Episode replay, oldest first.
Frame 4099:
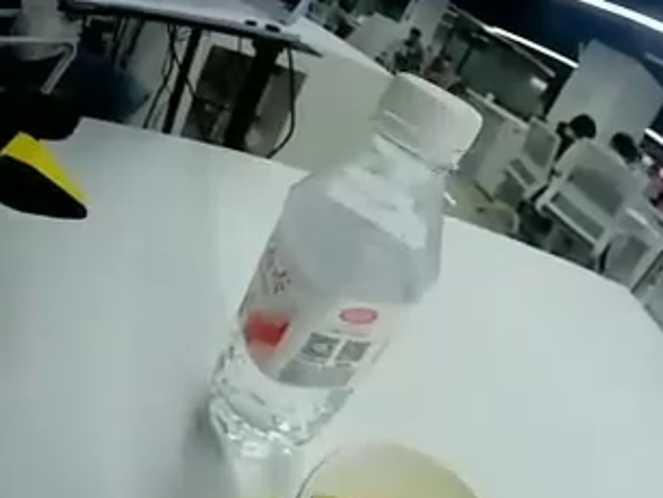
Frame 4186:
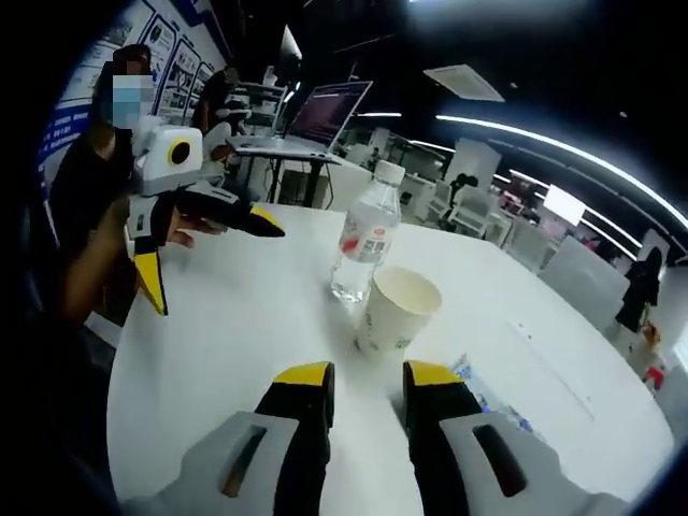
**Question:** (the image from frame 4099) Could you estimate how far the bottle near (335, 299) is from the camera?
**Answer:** The camera is 14.6 centimetres from the bottle near (335, 299).

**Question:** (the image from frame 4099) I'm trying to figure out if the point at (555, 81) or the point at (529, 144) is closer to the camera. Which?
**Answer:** That would be the point at (529, 144).

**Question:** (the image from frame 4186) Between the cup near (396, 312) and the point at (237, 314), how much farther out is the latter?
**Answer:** 3.0 centimetres behind.

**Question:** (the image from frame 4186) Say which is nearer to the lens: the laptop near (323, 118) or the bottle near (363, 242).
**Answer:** The bottle sits closer.

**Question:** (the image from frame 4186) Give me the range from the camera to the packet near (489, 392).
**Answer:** Close to 20.1 centimetres.

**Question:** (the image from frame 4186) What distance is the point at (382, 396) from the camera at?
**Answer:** I'd estimate 18.6 centimetres.

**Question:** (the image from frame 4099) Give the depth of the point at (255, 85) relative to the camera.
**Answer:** I'd estimate 66.9 centimetres.

